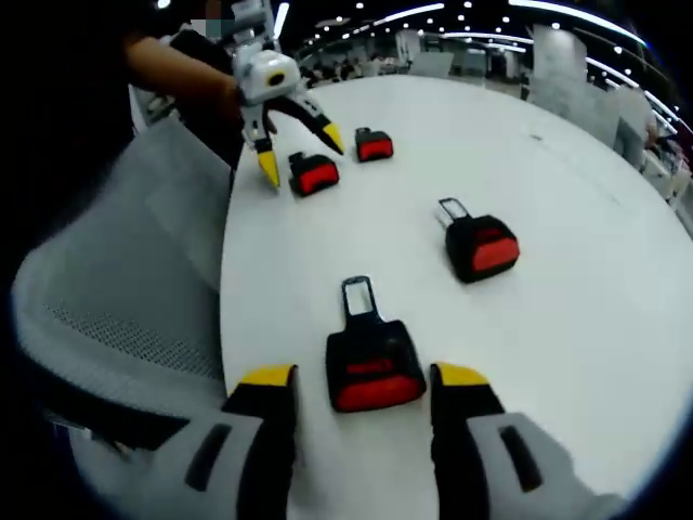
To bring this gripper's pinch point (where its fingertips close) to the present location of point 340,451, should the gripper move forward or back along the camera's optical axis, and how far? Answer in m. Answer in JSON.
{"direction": "back", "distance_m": 0.028}

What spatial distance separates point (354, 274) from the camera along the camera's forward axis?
175mm

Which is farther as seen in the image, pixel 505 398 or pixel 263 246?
pixel 263 246

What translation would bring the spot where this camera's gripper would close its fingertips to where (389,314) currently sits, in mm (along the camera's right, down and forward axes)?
(19, -29, 24)

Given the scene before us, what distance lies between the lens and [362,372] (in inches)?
4.09

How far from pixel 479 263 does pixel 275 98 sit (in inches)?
12.40

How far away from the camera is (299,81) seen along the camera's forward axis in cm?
22.2

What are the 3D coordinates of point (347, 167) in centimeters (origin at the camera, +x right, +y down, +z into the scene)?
(-1.0, -13.4, 29.2)

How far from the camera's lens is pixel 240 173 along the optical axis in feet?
1.191

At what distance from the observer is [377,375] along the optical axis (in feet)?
0.333

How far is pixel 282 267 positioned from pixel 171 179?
0.211m

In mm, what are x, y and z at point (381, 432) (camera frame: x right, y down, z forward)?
(15, 93, 102)

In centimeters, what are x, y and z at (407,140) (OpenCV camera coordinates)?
(8.8, -20.7, 33.0)

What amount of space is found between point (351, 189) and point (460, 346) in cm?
20.1

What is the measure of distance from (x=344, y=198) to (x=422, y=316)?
0.156 meters

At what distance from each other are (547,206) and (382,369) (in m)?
0.259

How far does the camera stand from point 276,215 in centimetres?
24.7

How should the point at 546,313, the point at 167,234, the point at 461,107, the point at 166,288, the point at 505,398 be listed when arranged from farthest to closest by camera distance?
the point at 461,107
the point at 167,234
the point at 166,288
the point at 546,313
the point at 505,398

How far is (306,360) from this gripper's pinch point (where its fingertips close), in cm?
3.7

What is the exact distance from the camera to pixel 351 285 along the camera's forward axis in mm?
169

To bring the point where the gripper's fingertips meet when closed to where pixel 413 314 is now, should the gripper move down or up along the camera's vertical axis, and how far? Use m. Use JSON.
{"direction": "up", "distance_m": 0.029}

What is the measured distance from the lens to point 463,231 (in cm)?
15.0

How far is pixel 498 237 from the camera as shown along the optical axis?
137mm

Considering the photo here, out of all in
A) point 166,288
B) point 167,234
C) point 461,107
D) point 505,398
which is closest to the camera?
point 505,398

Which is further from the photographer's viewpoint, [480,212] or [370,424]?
[480,212]

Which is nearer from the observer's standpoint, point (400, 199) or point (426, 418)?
point (426, 418)

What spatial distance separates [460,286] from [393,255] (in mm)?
59
